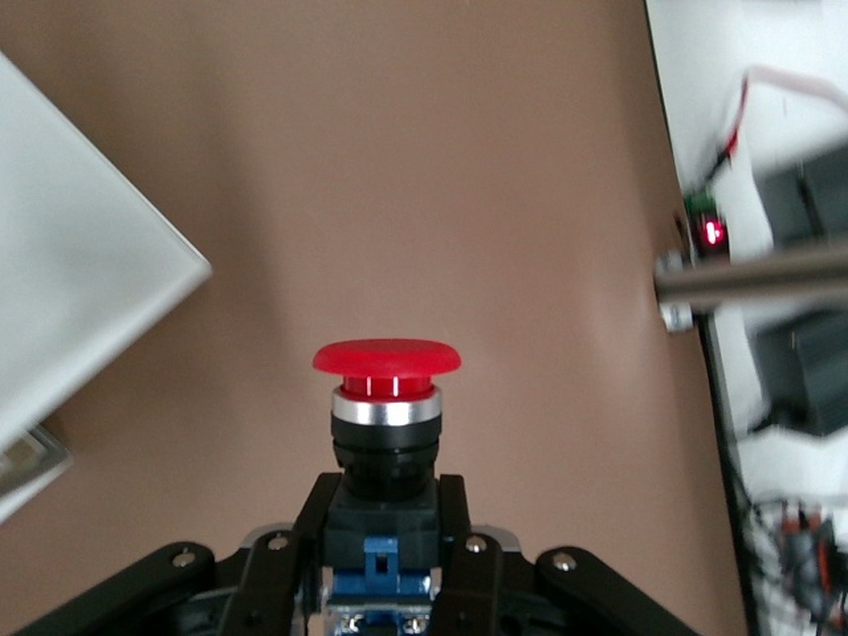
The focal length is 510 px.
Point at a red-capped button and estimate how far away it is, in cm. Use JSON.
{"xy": [392, 370], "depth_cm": 12.4}
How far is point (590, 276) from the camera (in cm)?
51.8
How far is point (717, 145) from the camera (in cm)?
55.0
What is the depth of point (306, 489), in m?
0.456
